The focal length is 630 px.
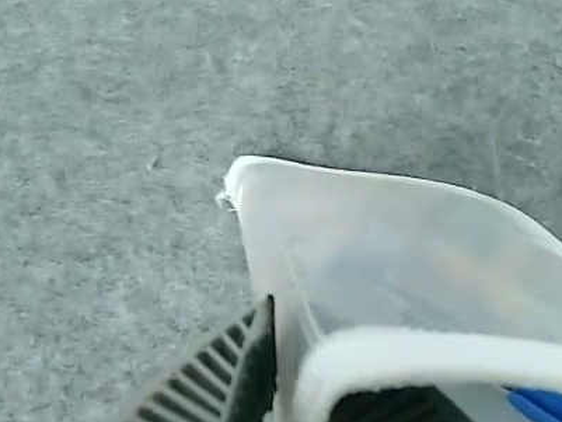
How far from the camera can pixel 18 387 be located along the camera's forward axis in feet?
0.88

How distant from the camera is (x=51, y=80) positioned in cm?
31.0

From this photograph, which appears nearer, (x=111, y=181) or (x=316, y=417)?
(x=316, y=417)

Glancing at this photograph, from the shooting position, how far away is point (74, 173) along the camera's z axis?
299 mm

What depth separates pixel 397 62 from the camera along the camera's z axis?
311 mm

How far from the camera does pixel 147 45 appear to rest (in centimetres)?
31.6

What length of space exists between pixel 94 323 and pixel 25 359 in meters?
0.03

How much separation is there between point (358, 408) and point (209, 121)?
0.735 feet

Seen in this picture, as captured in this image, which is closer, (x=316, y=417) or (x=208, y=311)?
(x=316, y=417)

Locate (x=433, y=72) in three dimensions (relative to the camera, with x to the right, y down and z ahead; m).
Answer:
(0.075, -0.068, 0.308)

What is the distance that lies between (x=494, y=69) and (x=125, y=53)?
0.18 m

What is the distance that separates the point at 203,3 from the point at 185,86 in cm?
4.4

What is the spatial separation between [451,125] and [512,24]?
0.209 feet

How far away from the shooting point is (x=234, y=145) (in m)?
0.30

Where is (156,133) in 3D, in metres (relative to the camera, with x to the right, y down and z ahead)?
(-0.057, -0.035, 0.303)

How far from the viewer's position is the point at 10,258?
286 mm

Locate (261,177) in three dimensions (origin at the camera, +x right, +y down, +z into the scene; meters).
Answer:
(-0.008, -0.014, 0.273)

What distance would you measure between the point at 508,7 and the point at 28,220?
250mm

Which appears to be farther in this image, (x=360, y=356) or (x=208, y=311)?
(x=208, y=311)

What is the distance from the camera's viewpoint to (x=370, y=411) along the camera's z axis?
0.315 feet

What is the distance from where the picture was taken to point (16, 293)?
0.28 metres
